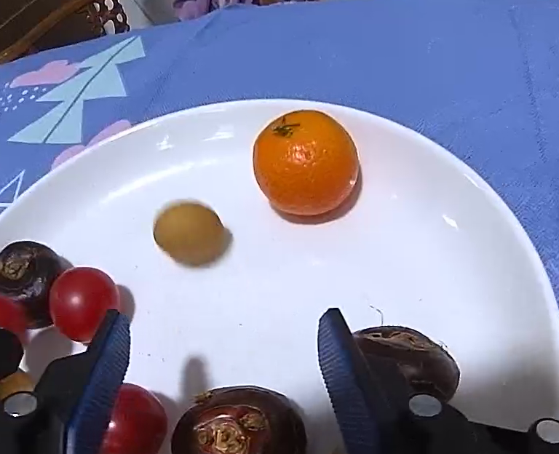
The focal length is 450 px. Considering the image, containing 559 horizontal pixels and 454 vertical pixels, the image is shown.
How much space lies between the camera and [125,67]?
340mm

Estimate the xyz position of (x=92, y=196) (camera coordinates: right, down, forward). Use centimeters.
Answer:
(-9.7, -1.5, 21.9)

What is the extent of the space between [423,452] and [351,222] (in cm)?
13.5

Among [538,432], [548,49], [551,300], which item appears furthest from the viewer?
[548,49]

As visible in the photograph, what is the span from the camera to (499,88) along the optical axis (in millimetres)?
242

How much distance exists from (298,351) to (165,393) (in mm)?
54

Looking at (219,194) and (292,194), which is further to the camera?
(219,194)

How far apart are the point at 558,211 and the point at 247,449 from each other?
0.557 ft

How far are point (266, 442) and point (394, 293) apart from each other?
0.255 feet

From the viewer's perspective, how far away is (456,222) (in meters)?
0.165

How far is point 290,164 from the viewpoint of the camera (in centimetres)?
18.1

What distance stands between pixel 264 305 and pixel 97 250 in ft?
0.298

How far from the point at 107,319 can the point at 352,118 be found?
5.52 inches

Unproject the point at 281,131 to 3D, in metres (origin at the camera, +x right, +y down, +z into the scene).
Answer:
(0.001, -0.039, 0.182)

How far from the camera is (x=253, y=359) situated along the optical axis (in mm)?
166

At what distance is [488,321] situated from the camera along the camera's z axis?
0.465 ft

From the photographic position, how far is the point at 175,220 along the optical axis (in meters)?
0.185

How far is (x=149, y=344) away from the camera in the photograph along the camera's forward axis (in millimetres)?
177

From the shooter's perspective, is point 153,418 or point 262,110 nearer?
point 153,418

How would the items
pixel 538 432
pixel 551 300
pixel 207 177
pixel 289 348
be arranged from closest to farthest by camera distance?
pixel 538 432, pixel 551 300, pixel 289 348, pixel 207 177

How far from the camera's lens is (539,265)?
0.134 m

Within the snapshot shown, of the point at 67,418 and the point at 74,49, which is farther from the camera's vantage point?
the point at 74,49

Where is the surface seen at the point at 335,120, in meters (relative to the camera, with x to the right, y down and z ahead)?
(0.027, -0.049, 0.202)
